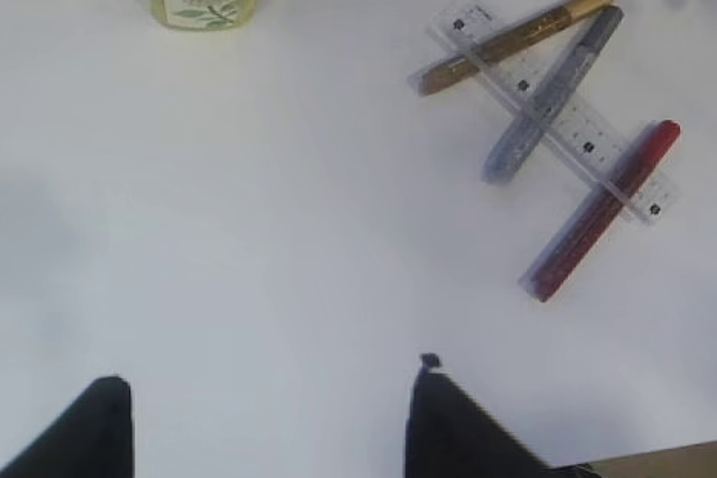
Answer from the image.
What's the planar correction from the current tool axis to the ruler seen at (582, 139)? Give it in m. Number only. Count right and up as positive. 0.184, -0.036
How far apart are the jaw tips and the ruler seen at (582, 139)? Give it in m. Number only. 0.381
